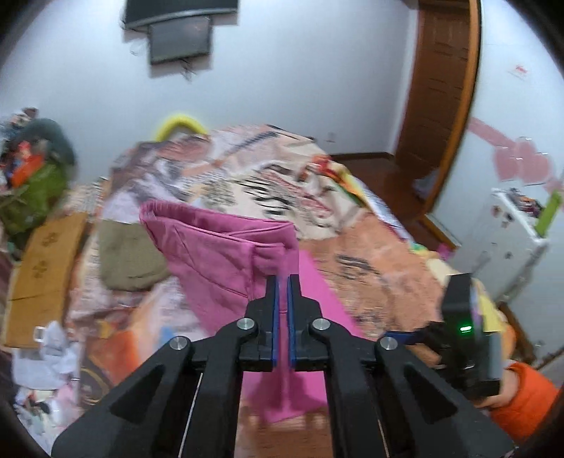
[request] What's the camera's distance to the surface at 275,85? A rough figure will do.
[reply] 1.35 metres
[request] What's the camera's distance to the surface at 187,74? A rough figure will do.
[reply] 1.05 metres
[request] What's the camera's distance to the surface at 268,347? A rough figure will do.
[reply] 0.07 metres
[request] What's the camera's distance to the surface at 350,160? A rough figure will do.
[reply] 2.12 metres
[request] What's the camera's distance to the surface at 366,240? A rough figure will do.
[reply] 0.45 metres
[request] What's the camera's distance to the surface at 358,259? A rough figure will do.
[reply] 0.44 metres
